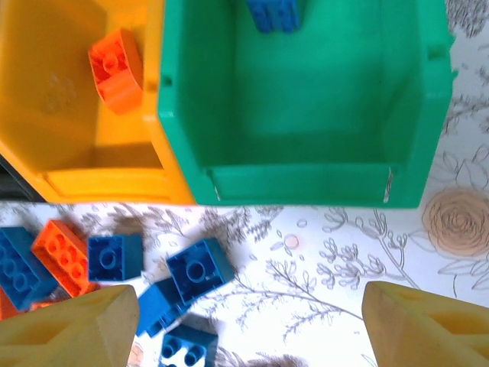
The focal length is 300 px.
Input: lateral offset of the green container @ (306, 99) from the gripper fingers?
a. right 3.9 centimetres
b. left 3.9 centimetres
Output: a. right 3.9 centimetres
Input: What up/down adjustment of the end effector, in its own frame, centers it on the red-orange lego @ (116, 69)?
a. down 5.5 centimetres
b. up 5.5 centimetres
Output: b. up 5.5 centimetres
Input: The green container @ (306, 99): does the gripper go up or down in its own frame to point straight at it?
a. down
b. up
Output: b. up
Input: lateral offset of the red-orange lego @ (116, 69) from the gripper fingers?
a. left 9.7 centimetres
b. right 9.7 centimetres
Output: a. left 9.7 centimetres
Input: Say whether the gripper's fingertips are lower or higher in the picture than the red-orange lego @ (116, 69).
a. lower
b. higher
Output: a. lower
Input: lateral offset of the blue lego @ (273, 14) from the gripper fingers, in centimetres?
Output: right 1.8 centimetres
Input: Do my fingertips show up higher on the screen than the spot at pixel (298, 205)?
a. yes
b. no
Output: b. no
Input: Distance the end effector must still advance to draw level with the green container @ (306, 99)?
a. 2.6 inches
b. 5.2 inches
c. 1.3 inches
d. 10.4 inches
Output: b. 5.2 inches
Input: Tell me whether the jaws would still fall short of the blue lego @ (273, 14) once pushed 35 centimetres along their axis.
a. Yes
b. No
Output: b. No
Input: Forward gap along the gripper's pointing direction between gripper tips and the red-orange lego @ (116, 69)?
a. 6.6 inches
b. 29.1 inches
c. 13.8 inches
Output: a. 6.6 inches
